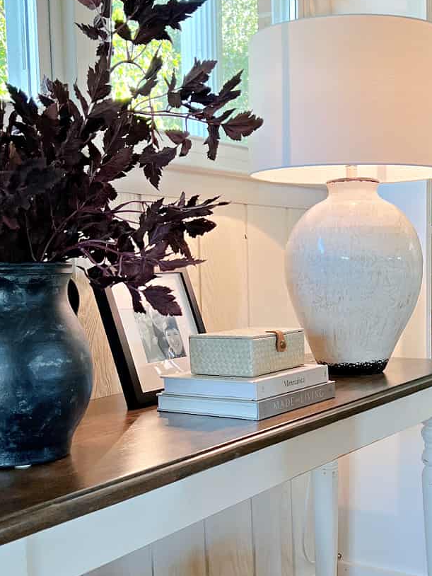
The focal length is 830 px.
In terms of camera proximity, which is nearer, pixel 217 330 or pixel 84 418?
pixel 84 418

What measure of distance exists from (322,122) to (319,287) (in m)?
0.31

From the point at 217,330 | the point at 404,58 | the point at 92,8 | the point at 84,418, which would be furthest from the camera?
the point at 217,330

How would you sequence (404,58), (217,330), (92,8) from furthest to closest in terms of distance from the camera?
(217,330), (404,58), (92,8)

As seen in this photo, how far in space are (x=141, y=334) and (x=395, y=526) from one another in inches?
43.0

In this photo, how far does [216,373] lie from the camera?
124 cm

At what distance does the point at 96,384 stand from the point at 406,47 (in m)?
0.84

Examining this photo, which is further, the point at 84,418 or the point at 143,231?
the point at 84,418

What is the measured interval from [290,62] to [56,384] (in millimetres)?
874

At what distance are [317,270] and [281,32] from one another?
1.47ft

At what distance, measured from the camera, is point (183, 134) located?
1085 millimetres

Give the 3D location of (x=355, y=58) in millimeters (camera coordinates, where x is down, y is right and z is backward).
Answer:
(-415, 255, -1525)

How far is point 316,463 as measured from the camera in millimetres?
1260

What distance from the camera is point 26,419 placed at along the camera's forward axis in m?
0.93

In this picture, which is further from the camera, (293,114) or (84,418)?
(293,114)

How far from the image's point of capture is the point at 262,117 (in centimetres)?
164

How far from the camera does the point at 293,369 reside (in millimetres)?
1301

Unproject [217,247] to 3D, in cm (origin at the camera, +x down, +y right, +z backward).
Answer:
(-9, 0, -182)

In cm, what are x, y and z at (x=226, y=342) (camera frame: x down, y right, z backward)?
(8, 2, -123)

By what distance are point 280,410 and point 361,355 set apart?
451mm

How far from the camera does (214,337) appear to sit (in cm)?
125

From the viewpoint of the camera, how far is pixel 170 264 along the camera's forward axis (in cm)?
106

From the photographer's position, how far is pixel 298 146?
1.56 metres
